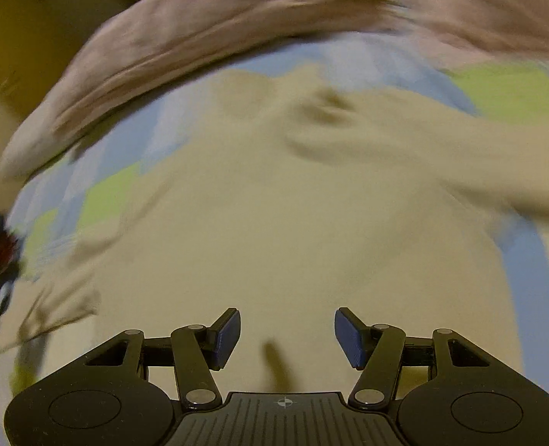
The extra depth of the mauve quilt near (208, 47) over point (85, 250) is 5.3 centimetres.
The segment joining the sleeve near (496, 151) and point (316, 331) has a length of 20.4 centimetres.
Along the camera's viewing axis, the sleeve near (496, 151) is 17.8 centimetres out.
From where the picture was taken, point (468, 419) is about 3.9 centimetres away.
Looking at point (107, 58) and the cream garment near (285, 217), the camera sits closer to the cream garment near (285, 217).
Measured from the camera, point (277, 329) is 18.3 centimetres away.
From where the picture was taken, point (296, 211) is about 22.7 centimetres away.
Of the two, point (316, 331) and point (121, 321), the farther is point (121, 321).
